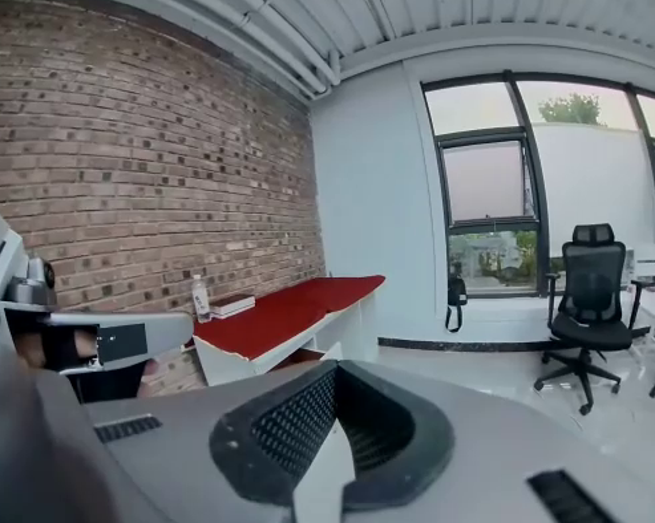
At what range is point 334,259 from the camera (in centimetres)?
200.9

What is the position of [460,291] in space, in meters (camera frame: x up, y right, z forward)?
(-0.260, 1.157, 1.546)

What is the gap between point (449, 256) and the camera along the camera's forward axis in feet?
5.24

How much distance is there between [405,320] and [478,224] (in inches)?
44.22

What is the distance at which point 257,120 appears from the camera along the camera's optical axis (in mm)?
1307

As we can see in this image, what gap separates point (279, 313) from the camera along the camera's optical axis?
0.90 metres

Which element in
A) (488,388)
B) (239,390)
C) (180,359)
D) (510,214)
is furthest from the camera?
(510,214)

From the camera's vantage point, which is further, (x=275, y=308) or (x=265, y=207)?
(x=265, y=207)

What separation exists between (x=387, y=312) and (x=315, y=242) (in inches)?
37.75

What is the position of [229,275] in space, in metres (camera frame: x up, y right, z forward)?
(-0.081, -0.584, 1.132)

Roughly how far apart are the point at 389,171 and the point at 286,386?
6.106 ft

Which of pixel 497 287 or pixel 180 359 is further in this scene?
pixel 497 287

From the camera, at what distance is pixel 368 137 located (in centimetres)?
167.8

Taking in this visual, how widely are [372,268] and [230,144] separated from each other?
4.926ft

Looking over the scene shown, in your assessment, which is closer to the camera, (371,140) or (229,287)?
(229,287)

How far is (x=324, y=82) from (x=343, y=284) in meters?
1.88

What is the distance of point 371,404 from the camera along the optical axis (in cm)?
7.1

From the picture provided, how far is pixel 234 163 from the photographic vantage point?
116.9cm

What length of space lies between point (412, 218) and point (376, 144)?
2.490 ft

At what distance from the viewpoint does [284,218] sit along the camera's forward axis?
157.4cm

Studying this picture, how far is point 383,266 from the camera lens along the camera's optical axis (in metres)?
1.77

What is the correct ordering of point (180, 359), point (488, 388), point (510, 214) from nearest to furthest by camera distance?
point (180, 359) → point (488, 388) → point (510, 214)

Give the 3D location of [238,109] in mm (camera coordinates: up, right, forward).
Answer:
(1060, -628, 1156)
